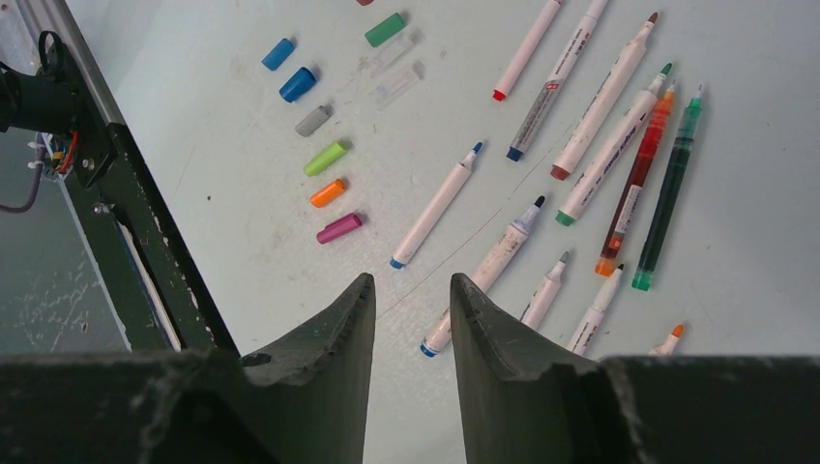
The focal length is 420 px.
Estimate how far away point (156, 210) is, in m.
0.46
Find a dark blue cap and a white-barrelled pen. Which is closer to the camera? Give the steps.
Dark blue cap: pixel (280, 52), depth ≈ 37.2 cm
White-barrelled pen: pixel (459, 174), depth ≈ 29.7 cm
Compare the depths: 29.7 < 37.2
Closer to the camera: white-barrelled pen
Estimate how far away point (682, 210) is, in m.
0.24
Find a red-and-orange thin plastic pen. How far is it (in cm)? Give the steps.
Position in the image: (628, 203)
Edges: (602, 275), (671, 84)
Span in the image = √((671 - 602)² + (275 - 84)²) = 203 px
True span ≈ 12.1 cm
Distance from the camera = focal length · true span / span in the image = 420 · 12.1 / 203 = 25.0 cm
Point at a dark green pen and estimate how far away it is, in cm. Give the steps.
Position in the image: (682, 150)
Edges: (640, 289), (701, 85)
Span in the image = √((701 - 640)² + (289 - 85)²) = 213 px
True span ≈ 12.6 cm
Distance from the camera = focal length · true span / span in the image = 420 · 12.6 / 213 = 24.8 cm
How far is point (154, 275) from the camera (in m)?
0.46
